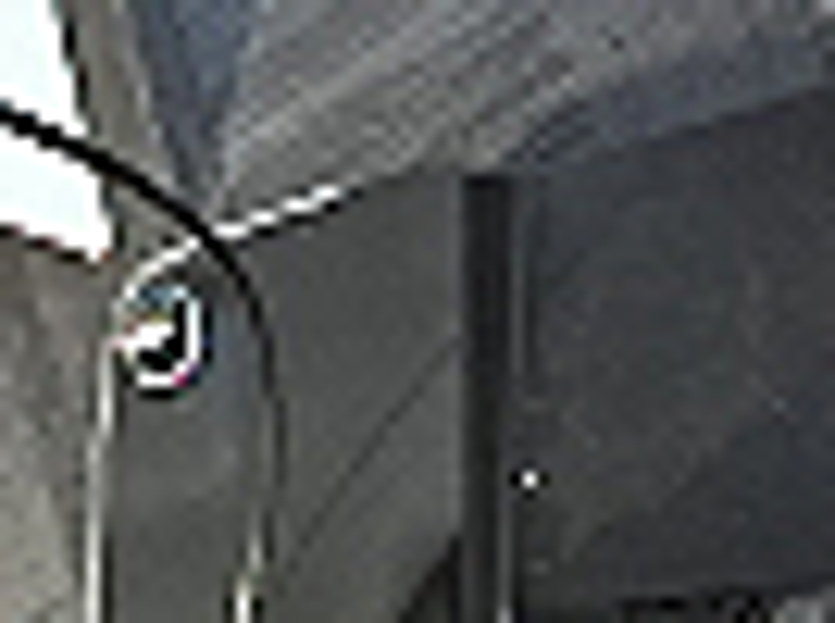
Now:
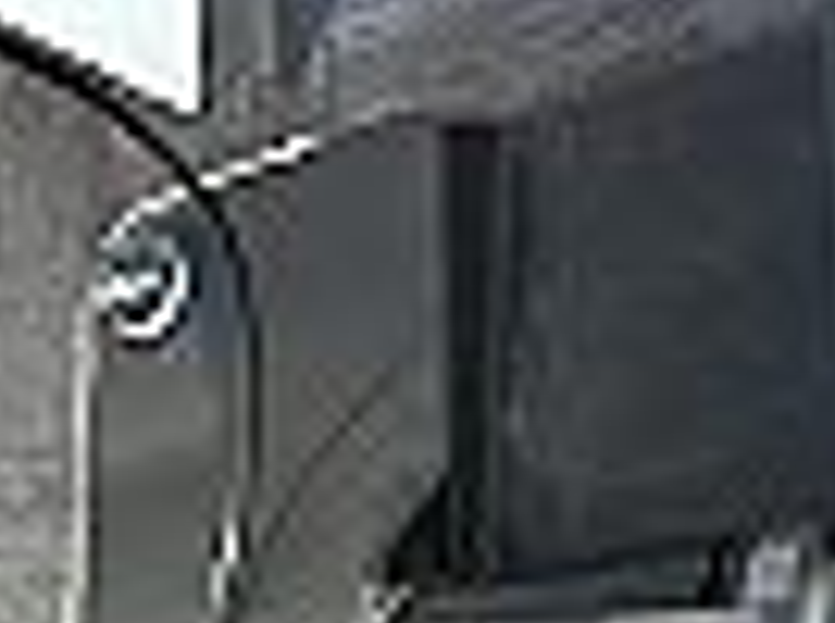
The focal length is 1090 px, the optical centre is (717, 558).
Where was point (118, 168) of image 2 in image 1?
[58, 342]
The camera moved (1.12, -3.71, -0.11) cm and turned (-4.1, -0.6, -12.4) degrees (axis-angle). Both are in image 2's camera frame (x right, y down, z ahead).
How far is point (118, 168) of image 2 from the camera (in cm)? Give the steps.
Same point in image 1: (58, 342)
Lens distortion: small
Corrected for the turn = (58, 342) rotated by (4.1, 0.6, 12.4) degrees = (130, 123)
Disparity in y = 123 - 168 = -45 px
Pixels from centre = 123 - 558 = -435 px
Depth = (focal length · move down - pixels from centre · move ahead) / disparity = (1090 · (-3.71) - (-435) · (-0.11)) / (-45) = (-4043.9 - 47.85) / (-45) = -4091.75 / (-45) = 90.9 cm
